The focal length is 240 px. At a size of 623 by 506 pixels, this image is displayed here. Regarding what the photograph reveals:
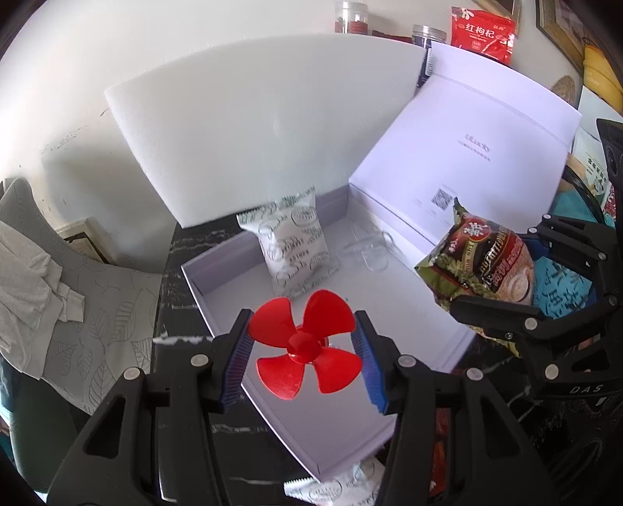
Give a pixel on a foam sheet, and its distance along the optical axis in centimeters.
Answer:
(273,124), 22.4 centimeters

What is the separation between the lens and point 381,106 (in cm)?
24.8

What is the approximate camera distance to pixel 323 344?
9.9cm

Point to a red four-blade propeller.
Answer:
(306, 344)

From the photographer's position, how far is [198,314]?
24.1 cm

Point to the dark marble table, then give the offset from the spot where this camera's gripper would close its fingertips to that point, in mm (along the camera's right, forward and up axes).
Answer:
(183, 241), offset (-173, 180, 47)

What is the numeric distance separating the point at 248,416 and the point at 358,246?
8.80 inches

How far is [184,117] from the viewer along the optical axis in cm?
17.0

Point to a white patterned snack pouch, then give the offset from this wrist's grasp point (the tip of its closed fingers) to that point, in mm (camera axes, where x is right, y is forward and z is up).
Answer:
(293, 245), offset (-10, 94, 39)

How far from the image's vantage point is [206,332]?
22.8 cm

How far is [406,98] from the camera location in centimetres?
24.8

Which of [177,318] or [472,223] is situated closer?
[472,223]

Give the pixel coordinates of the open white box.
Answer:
[218,288]

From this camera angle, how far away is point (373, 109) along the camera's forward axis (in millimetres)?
249

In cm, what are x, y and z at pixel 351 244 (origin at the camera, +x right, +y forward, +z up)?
(5.8, 29.0, 0.7)

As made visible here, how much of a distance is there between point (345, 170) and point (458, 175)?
0.528ft

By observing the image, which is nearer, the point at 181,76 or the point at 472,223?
the point at 472,223

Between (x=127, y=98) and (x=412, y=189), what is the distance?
0.963 ft

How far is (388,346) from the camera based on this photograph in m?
0.085

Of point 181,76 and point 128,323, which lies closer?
point 181,76

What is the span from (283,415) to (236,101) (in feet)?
0.937

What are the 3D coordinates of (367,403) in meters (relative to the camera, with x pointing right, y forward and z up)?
(0.057, 0.178, -0.138)
